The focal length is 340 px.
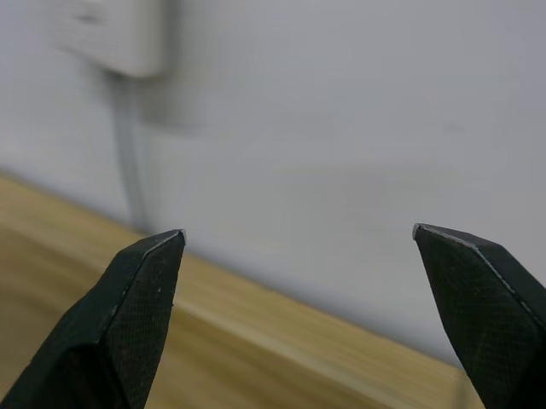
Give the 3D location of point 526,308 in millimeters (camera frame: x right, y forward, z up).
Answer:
(47, 60, -19)

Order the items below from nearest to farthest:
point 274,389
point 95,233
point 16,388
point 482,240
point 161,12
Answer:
point 16,388 < point 482,240 < point 161,12 < point 274,389 < point 95,233

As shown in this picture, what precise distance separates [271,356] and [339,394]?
0.055 m

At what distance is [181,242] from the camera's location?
0.099 m

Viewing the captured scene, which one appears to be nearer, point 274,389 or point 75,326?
point 75,326

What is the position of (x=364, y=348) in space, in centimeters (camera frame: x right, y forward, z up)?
(7.3, 26.3, -11.4)

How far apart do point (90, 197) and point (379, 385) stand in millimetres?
336

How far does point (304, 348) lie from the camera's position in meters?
0.261

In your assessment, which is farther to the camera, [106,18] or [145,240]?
[106,18]

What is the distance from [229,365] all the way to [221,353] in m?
0.011

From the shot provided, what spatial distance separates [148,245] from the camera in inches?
3.27

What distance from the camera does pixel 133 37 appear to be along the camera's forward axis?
0.201 metres

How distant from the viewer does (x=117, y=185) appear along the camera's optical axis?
0.336 meters

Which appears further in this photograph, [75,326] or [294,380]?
[294,380]

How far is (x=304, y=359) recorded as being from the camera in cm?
25.3

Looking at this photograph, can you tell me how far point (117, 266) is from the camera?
0.242 ft

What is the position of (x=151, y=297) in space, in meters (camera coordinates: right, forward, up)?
(-0.027, 0.075, -0.021)

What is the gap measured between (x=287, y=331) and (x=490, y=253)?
0.221 meters

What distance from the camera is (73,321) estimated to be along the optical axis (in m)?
0.060

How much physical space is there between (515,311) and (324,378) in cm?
21.1

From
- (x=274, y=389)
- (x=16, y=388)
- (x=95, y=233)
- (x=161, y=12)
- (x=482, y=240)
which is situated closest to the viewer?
(x=16, y=388)

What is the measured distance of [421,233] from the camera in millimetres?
99
